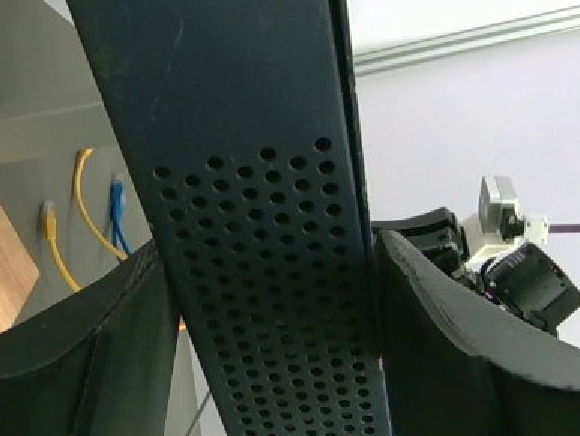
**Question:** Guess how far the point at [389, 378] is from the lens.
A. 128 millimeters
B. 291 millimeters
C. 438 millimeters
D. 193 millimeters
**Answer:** A

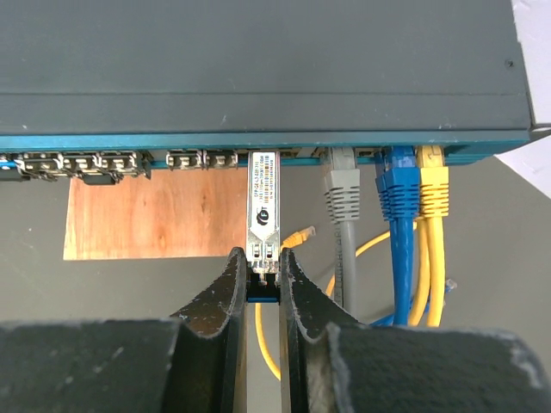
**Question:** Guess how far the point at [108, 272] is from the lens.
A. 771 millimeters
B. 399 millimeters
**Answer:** B

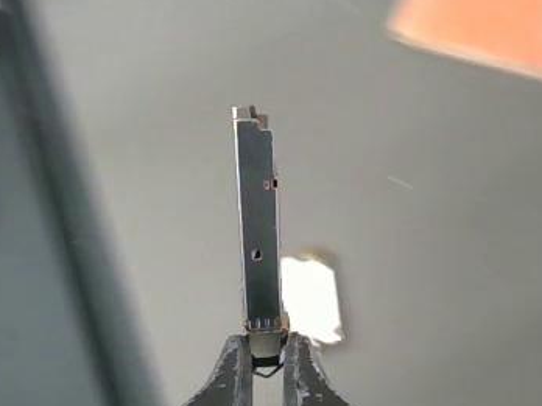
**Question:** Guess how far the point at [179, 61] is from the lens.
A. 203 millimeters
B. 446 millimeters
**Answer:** B

